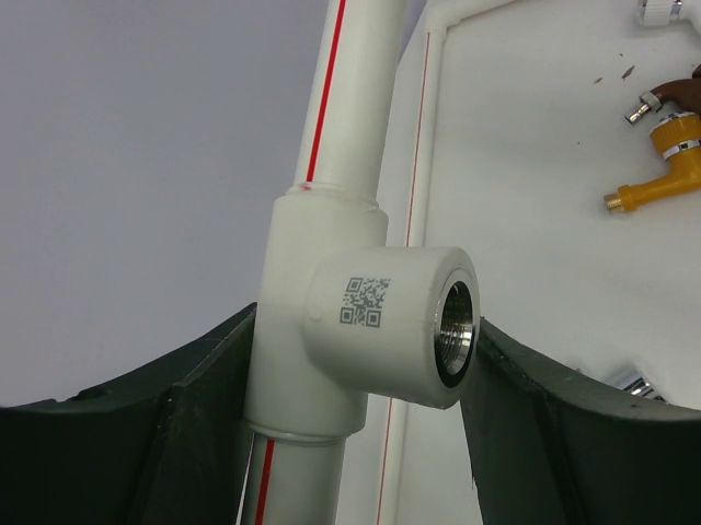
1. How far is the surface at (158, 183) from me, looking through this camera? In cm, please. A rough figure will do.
Around 47 cm.
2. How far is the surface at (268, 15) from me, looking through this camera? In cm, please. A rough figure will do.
Around 49 cm.
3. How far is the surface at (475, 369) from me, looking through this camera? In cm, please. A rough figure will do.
Around 11 cm.
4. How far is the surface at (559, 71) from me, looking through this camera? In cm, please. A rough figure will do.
Around 48 cm.
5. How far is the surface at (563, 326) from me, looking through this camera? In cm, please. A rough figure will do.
Around 43 cm.
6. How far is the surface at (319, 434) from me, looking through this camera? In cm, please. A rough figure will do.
Around 11 cm.
